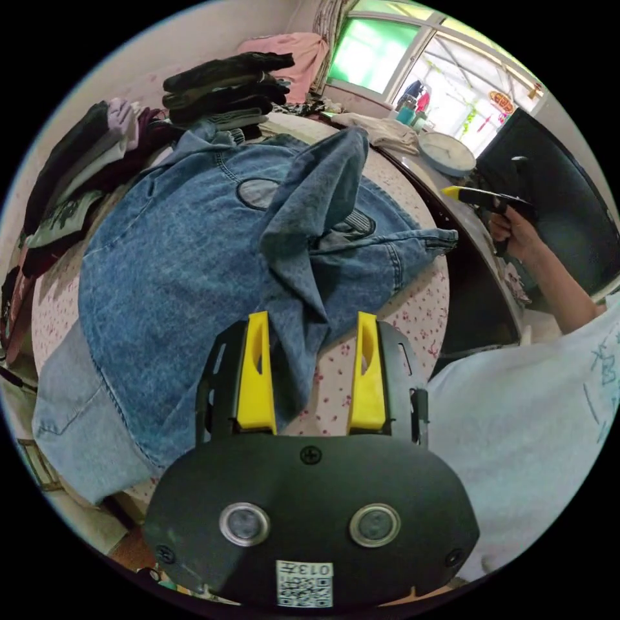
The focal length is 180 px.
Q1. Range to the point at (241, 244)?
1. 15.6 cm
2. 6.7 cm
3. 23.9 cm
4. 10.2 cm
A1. 3.

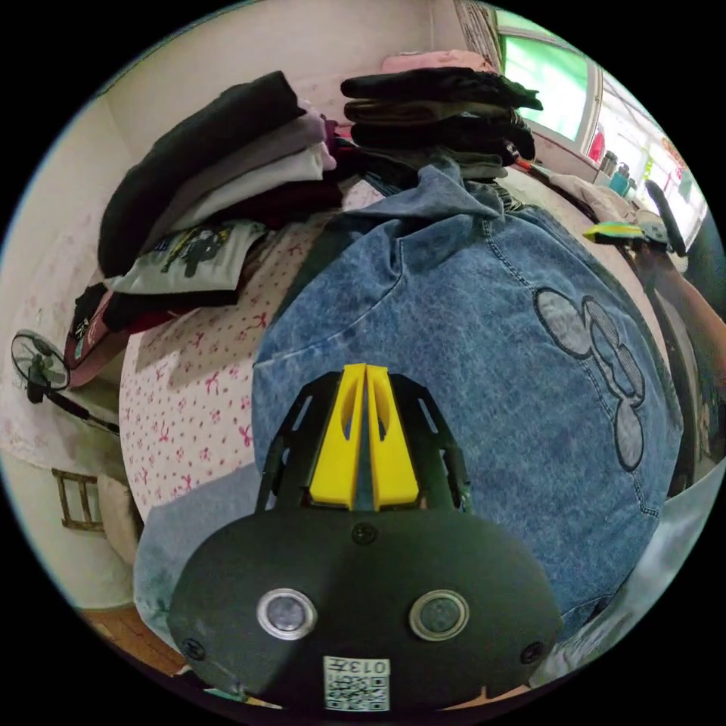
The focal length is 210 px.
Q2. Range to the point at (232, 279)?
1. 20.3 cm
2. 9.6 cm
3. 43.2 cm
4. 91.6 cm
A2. 1.

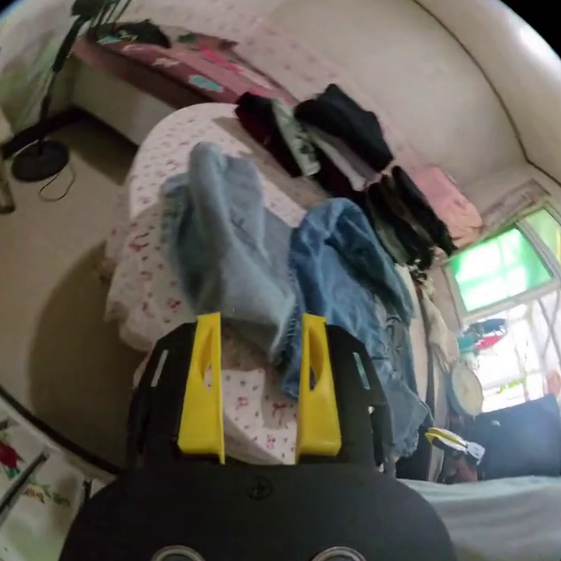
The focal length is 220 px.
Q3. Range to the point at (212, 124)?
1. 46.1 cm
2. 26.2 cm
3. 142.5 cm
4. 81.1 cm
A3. 1.

